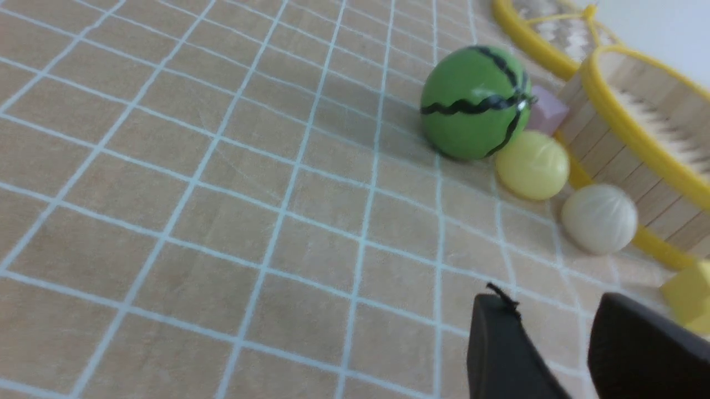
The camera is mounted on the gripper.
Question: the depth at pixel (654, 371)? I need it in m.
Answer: About 0.092 metres

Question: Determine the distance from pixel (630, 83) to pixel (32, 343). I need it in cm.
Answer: About 55.2 centimetres

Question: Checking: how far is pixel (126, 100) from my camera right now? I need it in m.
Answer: About 0.263 metres

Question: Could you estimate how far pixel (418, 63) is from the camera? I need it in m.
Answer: About 0.434 metres

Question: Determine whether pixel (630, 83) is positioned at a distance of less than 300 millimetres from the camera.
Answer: No

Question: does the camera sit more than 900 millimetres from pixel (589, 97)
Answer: No

